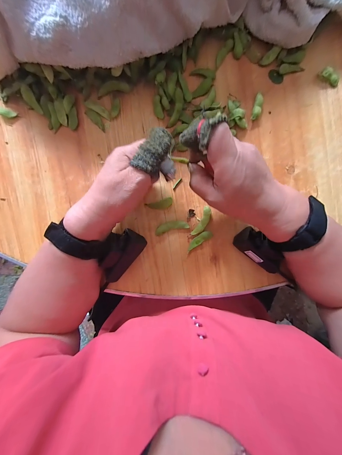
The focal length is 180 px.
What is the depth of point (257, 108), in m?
0.27
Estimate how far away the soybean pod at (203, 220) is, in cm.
27.5
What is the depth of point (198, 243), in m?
0.27
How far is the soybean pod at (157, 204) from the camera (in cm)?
27.5
